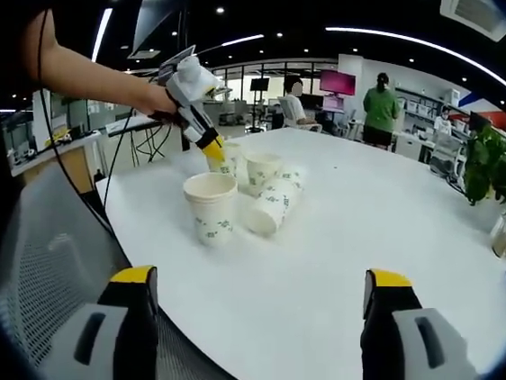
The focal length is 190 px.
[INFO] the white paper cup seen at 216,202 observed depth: 0.24 m.
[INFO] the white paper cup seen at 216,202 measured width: 0.06 m.
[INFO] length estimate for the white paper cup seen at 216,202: 0.11 m.
